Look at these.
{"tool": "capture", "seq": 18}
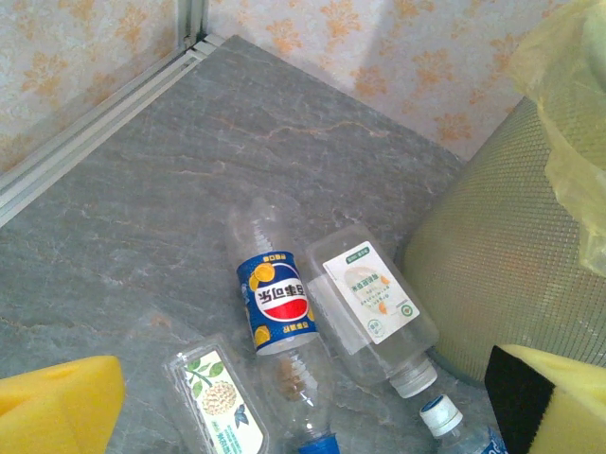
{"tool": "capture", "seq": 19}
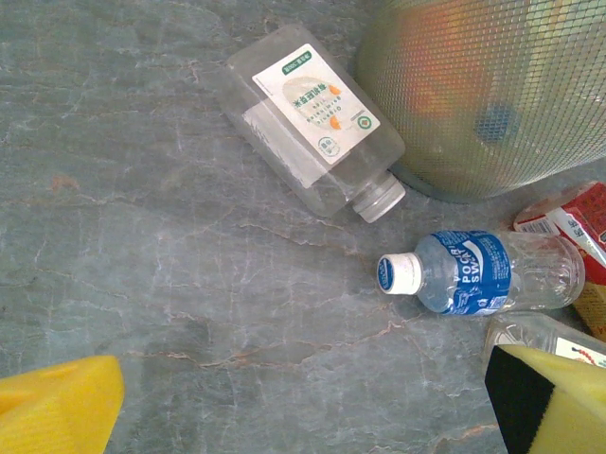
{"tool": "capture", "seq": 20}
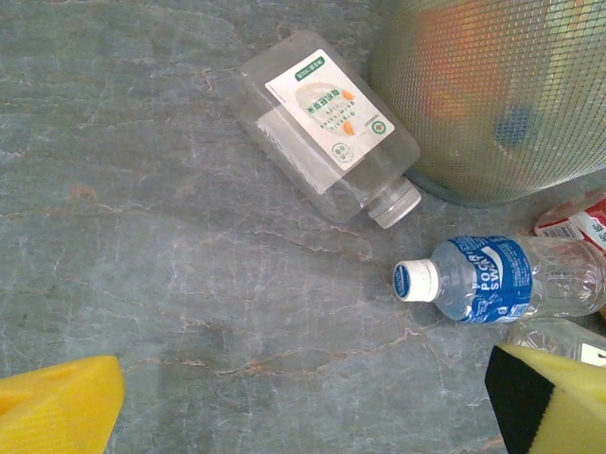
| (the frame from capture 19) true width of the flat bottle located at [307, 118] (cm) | 9.5 |
